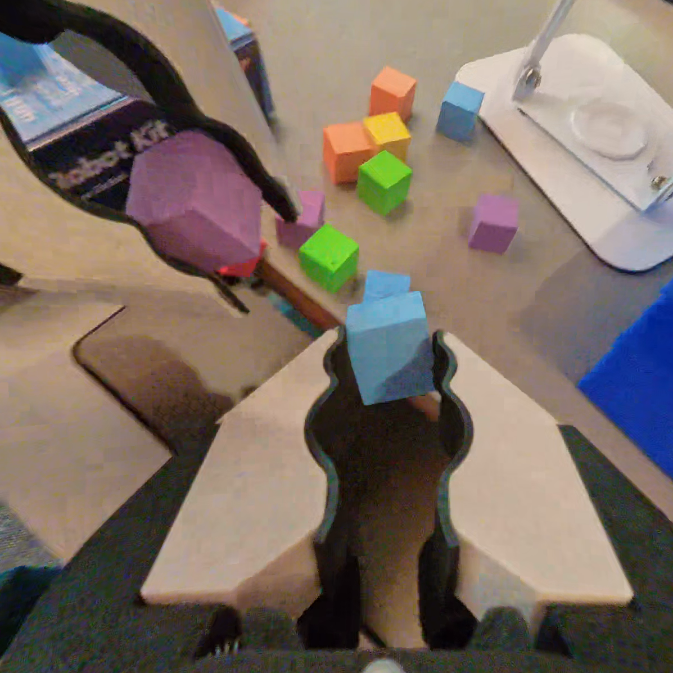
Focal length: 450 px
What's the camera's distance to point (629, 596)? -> about 5.5 centimeters
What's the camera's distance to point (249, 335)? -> about 27.1 centimeters
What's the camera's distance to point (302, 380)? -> about 10.7 centimeters
